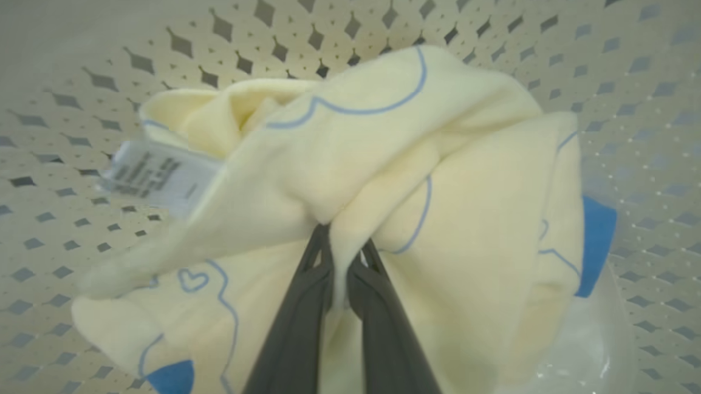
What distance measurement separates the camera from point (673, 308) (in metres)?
0.174

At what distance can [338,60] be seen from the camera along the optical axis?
12.1cm

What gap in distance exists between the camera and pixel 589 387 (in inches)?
6.62

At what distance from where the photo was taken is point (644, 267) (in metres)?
0.176
